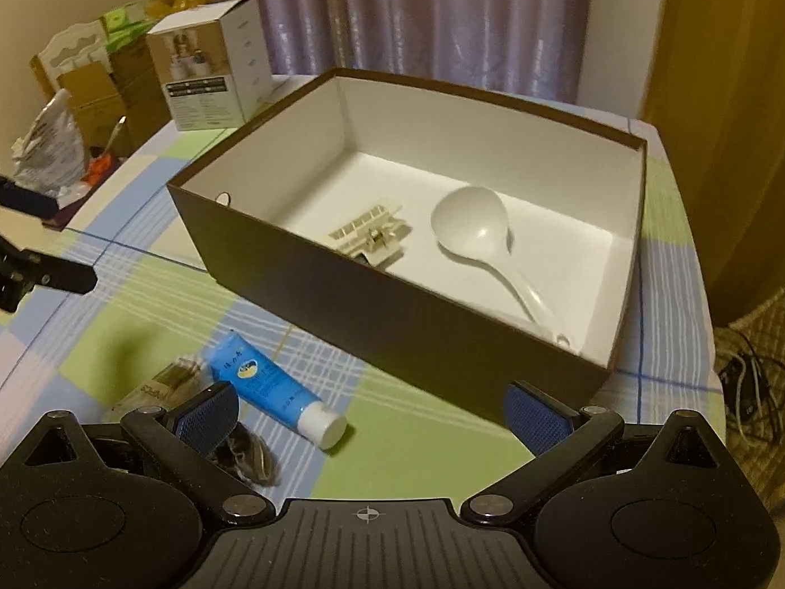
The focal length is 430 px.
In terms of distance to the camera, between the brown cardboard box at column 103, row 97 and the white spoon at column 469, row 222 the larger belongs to the brown cardboard box.
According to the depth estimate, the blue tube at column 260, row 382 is 0.30 metres from the camera.
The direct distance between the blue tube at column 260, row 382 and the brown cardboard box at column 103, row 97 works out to 1.15 metres.
